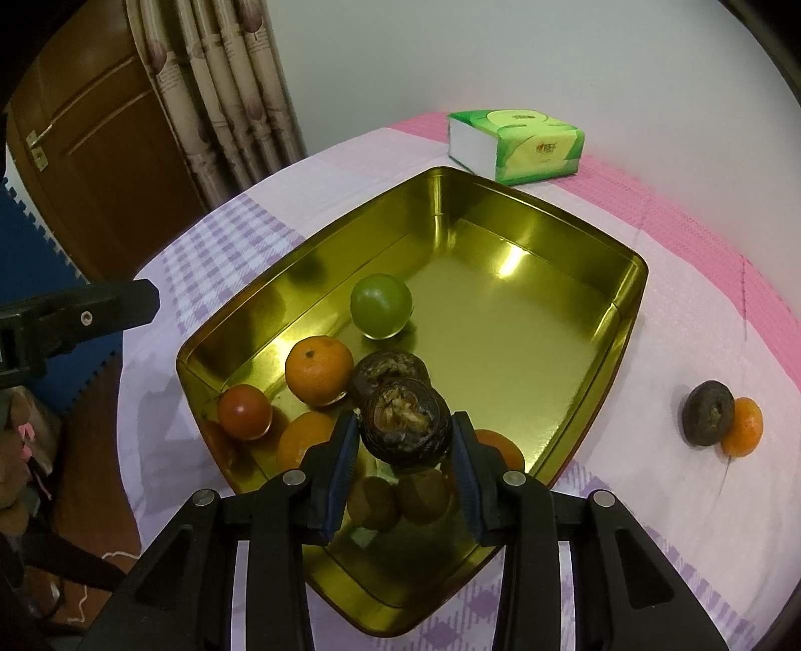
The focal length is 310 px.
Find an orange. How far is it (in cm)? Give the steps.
Position in the image: (318, 367)
Edges: (308, 403), (327, 336)
Size in the image = √((327 - 308)² + (403 - 336)²) = 70 px
Physical size ≈ 3.7 cm
Distance = focal length · physical size / size in the image = 310 · 3.7 / 70 = 16.4 cm
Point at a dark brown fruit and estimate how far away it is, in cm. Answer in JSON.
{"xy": [371, 503], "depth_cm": 11.7}
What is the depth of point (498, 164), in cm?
25.6
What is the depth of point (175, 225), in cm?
84.7
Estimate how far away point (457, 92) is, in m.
0.416
